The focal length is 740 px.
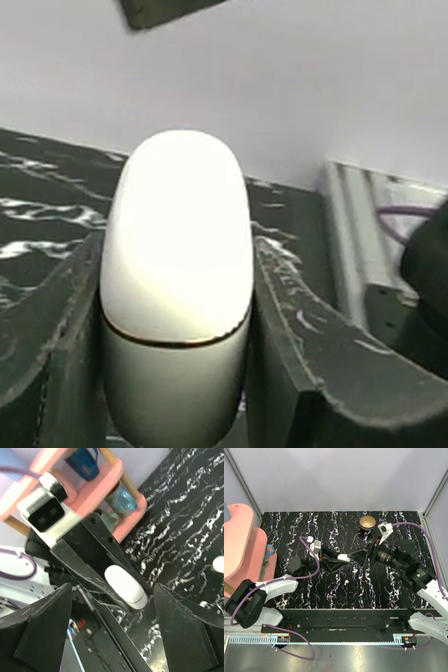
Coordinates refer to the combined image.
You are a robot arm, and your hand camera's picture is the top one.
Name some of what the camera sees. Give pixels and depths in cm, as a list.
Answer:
- case (178, 267): 10.4 cm

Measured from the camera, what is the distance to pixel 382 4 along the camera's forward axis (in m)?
0.720

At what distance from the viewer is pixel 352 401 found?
73mm

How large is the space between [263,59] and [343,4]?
9.6 cm

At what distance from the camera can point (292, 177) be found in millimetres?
829

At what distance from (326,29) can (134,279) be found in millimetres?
673

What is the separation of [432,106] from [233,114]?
0.209 meters

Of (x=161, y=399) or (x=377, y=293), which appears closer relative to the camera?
(x=161, y=399)

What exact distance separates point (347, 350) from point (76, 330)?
3.6 cm

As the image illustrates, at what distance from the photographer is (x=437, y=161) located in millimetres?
819

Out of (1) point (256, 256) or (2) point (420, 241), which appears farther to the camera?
(2) point (420, 241)

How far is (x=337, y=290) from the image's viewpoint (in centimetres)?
64.3

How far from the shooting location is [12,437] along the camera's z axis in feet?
0.238

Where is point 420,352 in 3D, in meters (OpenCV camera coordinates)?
(0.132, 0.086, 0.512)

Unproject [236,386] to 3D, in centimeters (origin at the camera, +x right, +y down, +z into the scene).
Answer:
(0.2, 2.5, 11.5)

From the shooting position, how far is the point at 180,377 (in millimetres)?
107

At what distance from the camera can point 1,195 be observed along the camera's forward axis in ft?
2.054

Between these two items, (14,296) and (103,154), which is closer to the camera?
(14,296)
